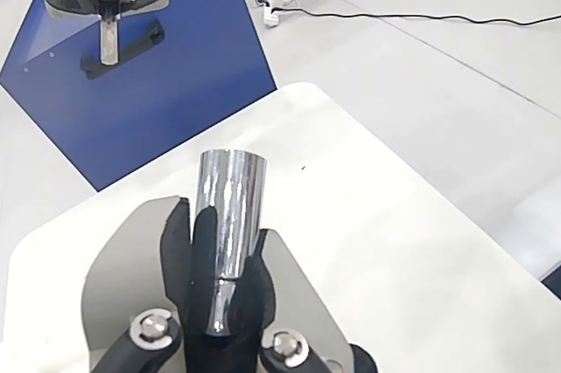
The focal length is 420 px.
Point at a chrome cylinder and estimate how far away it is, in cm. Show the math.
Location: (230, 183)
Edge pixels: (215, 334), (234, 150)
Size in pixels = √((234 - 215)² + (334 - 150)²) = 185 px
Physical size ≈ 5.1 cm
Depth = focal length · physical size / size in pixels = 420 · 5.1 / 185 = 11.6 cm
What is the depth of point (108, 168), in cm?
80.4
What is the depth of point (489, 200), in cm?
113.3
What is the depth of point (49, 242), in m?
0.702
